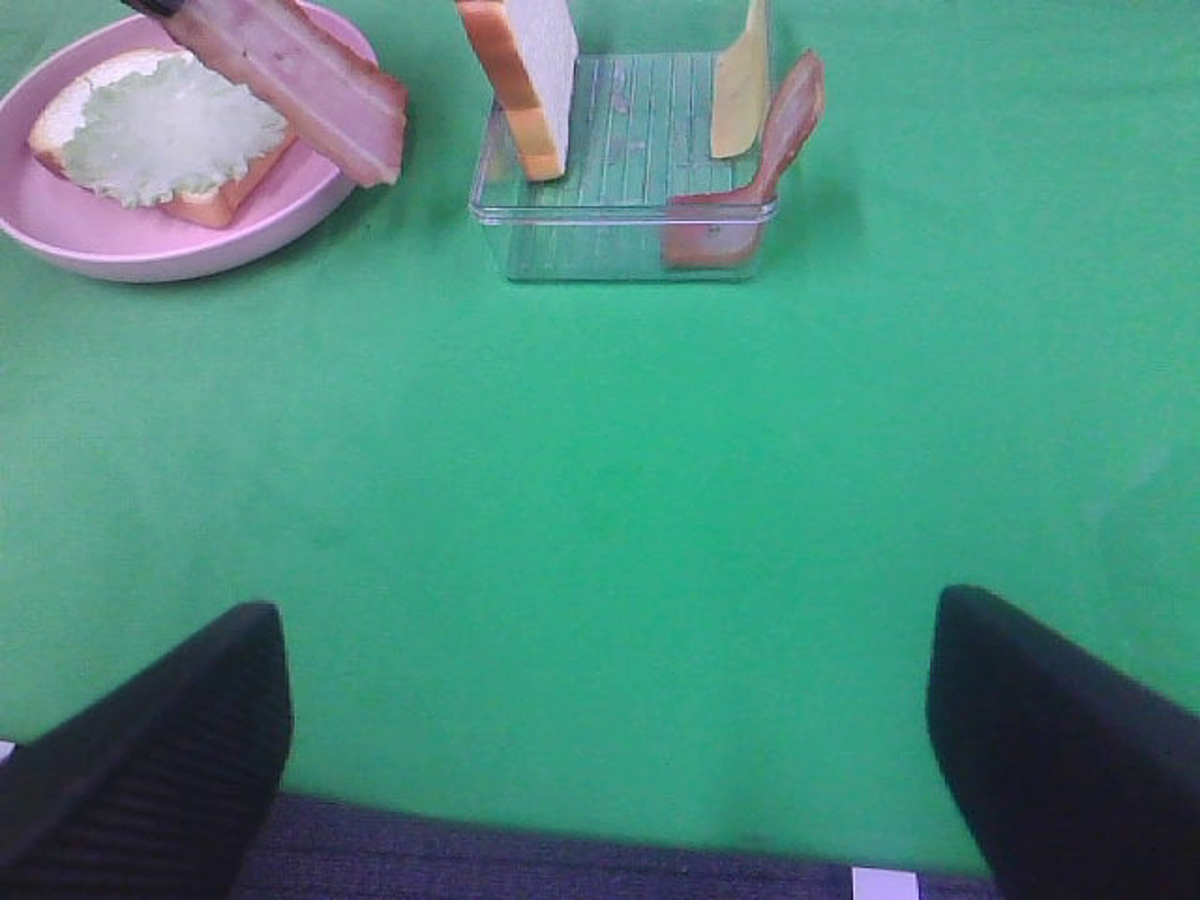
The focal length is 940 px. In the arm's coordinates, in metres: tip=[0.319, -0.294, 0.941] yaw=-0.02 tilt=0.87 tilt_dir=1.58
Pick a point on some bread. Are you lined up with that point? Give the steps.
Bread: at (522, 38)
Going straight down, the gripper lands at: (611, 826)
Gap right in the picture ≈ -0.035 m
Gap up in the picture ≈ 0.318 m
Picture right, in the arm's axes = (cos(yaw), sin(yaw)) = (cos(-0.02), sin(-0.02)) = (1.000, -0.020)
Picture up, in the arm's axes = (-sin(yaw), cos(yaw)) = (0.020, 1.000)
Move = gap right · picture right + gap up · picture up = -0.035 · (1.000, -0.020) + 0.318 · (0.020, 1.000) = (-0.029, 0.319) m
Goal = tip + move = (0.319, -0.294) + (-0.029, 0.319) = (0.290, 0.025) m
Length of the move = √((-0.029)² + 0.319²) = 0.320 m
Lined up (within 0.02 m)? 0.320 ≥ 0.02, so no
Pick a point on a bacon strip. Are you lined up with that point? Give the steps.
Bacon strip: at (344, 104)
Going straight down, the gripper lands at: (611, 826)
Gap right in the picture ≈ -0.110 m
Gap up in the picture ≈ 0.281 m
Picture right, in the arm's axes = (cos(yaw), sin(yaw)) = (cos(-0.02), sin(-0.02)) = (1.000, -0.020)
Picture up, in the arm's axes = (-sin(yaw), cos(yaw)) = (0.020, 1.000)
Move = gap right · picture right + gap up · picture up = -0.110 · (1.000, -0.020) + 0.281 · (0.020, 1.000) = (-0.104, 0.283) m
Goal = tip + move = (0.319, -0.294) + (-0.104, 0.283) = (0.215, -0.011) m
Length of the move = √((-0.104)² + 0.283²) = 0.302 m
Lined up (within 0.02 m)? 0.302 ≥ 0.02, so no
